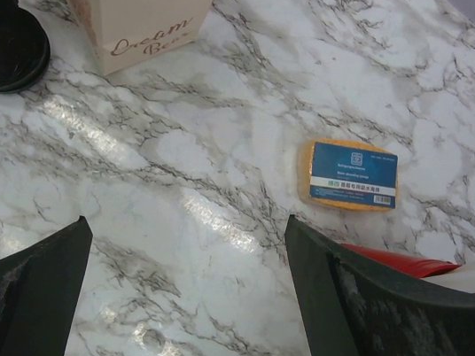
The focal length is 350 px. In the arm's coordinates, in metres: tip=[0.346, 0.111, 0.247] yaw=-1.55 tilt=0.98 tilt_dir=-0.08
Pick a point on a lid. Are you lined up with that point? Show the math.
Lid: pixel (0, 50)
Spot straight below the gripper: (164, 222)
Gap right in the image ≈ -0.169 m
Gap up in the image ≈ 0.178 m
Image right, in the arm's axes = (cos(yaw), sin(yaw)) = (cos(-1.55), sin(-1.55)) = (0.021, -1.000)
Image up, in the arm's axes = (-sin(yaw), cos(yaw)) = (1.000, 0.021)
Move = gap right × image right + gap up × image up = -0.169 × (0.021, -1.000) + 0.178 × (1.000, 0.021) = (0.174, 0.173) m
New position = tip + move = (0.346, 0.111) + (0.174, 0.173) = (0.520, 0.284) m
Distance to move = √(0.174² + 0.173²) = 0.245 m
Lined up (within 0.02 m)? 0.245 ≥ 0.02, so no
